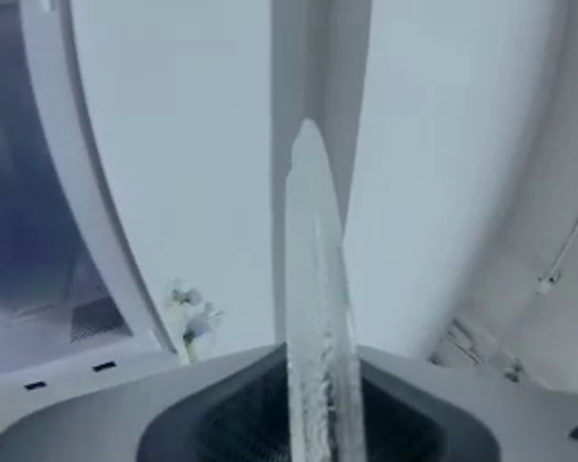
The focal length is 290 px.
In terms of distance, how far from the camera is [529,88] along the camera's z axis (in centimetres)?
107.0

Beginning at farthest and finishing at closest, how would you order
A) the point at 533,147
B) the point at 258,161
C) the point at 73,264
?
the point at 533,147, the point at 258,161, the point at 73,264

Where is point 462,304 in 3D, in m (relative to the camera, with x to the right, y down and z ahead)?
(1.583, 0.703, 2.381)

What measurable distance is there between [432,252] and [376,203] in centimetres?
65.9

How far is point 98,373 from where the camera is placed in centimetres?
25.4

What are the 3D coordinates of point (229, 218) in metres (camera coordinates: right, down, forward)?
(-0.168, -0.034, 0.810)

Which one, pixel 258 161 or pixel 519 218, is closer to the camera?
pixel 258 161

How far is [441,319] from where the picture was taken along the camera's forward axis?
2.204 meters

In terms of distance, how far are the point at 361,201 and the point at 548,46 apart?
1440 mm

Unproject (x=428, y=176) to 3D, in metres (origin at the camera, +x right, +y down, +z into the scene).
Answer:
(0.496, -0.189, 0.947)

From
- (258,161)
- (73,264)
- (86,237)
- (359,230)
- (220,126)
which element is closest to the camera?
(86,237)

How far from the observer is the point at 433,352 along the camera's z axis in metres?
2.863

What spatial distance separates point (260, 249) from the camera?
93.4 cm

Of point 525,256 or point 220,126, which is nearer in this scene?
point 220,126

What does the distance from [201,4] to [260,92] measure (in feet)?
0.794

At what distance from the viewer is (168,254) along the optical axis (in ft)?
2.515

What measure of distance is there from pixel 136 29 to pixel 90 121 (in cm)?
47.8

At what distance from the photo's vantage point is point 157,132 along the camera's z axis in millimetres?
585

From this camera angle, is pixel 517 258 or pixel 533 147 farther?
pixel 517 258

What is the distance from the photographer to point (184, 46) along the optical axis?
1.682 feet

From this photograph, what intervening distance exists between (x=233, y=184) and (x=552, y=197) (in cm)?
201.5

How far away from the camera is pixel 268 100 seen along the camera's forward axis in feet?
2.211

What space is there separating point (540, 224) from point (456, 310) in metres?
1.102
